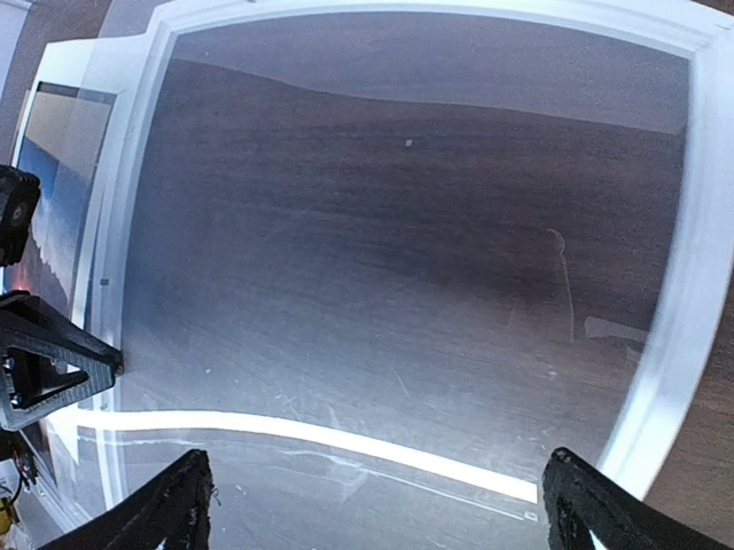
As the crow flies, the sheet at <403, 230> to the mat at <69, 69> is 0.400 m.
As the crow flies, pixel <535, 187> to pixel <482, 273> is 0.039 m.
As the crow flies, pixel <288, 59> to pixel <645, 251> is 0.186 m.
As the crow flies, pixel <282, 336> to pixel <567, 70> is 0.174 m.
